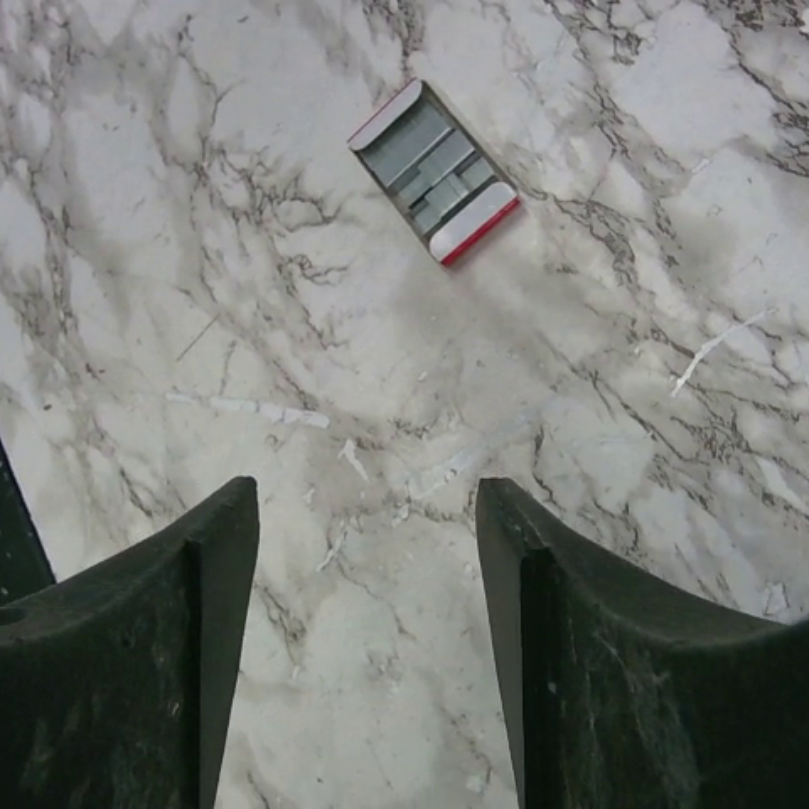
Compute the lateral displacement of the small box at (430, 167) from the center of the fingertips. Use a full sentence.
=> With respect to the gripper tips, the lateral displacement of the small box is 2.3 centimetres right.
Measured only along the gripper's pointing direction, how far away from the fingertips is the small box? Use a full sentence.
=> The approach depth from the fingertips to the small box is about 16.4 centimetres.
